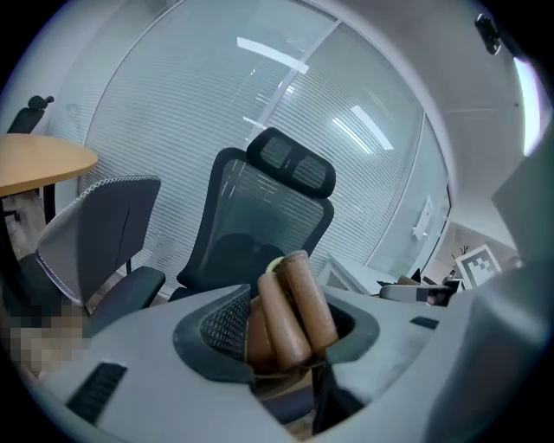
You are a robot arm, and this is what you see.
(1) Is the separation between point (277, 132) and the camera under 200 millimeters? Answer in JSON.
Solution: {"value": false}
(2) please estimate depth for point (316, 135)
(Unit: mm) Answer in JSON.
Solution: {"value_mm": 566}
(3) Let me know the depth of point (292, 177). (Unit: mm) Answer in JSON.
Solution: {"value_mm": 497}
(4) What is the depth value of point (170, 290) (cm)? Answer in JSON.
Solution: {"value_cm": 60.6}
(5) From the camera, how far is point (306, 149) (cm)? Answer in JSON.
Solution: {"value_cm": 50.2}
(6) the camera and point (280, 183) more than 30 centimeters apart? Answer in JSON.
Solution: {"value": true}
